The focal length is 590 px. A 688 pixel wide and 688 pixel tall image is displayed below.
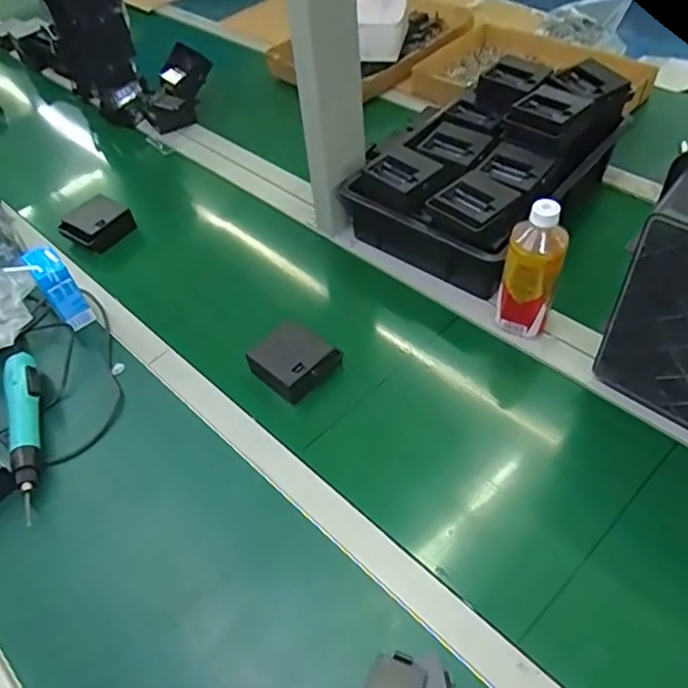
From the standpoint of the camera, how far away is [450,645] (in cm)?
56.0

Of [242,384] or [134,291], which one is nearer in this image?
[134,291]

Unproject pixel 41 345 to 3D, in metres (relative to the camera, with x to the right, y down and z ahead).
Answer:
(-0.425, 0.002, 0.835)

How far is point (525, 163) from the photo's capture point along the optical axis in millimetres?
822

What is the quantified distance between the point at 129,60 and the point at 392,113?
54.5cm

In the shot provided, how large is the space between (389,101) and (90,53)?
621 millimetres

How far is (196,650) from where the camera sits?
56.3cm

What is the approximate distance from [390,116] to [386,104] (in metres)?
0.027

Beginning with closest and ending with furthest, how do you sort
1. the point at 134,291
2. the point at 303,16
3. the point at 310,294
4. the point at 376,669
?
1. the point at 376,669
2. the point at 303,16
3. the point at 134,291
4. the point at 310,294

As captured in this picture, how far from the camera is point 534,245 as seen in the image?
68.7 cm

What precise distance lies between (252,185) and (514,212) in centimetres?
57.5

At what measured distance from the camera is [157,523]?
2.115 ft

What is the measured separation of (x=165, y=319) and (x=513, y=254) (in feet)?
2.027

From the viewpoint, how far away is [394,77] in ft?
4.015

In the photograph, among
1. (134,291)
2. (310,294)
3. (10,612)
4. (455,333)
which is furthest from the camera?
(310,294)

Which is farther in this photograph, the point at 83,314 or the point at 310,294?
the point at 310,294

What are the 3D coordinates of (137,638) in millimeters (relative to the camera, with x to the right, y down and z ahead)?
(-196, 279, 565)

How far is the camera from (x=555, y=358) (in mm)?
751

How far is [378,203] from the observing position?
84.3 centimetres

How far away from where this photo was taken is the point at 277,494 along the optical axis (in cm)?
65.4

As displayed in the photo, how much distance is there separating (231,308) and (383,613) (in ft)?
2.240

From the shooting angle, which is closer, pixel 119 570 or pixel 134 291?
pixel 119 570

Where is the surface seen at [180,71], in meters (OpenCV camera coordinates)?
(-0.336, -0.560, 1.223)
